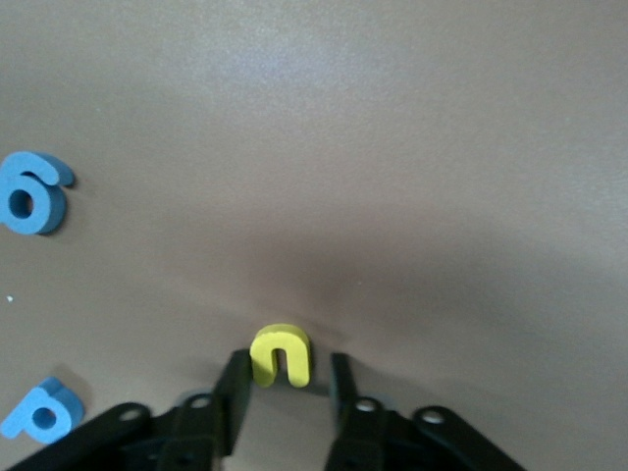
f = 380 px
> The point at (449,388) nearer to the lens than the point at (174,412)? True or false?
False.
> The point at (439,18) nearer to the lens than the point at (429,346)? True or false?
True.
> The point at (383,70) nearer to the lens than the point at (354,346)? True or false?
True.
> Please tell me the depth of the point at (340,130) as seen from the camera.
138 millimetres.
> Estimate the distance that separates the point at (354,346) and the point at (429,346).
30 millimetres.
